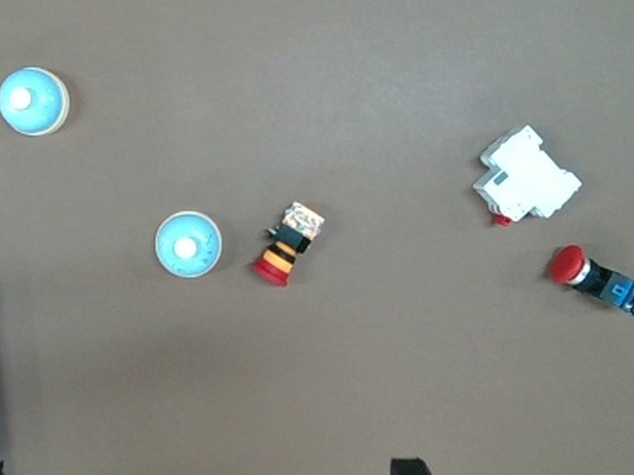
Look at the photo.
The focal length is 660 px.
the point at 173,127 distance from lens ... 619 millimetres
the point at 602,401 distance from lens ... 672 millimetres
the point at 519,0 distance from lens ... 626 millimetres
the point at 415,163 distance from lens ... 636 millimetres
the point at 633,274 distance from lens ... 660 millimetres
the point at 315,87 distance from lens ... 623 millimetres
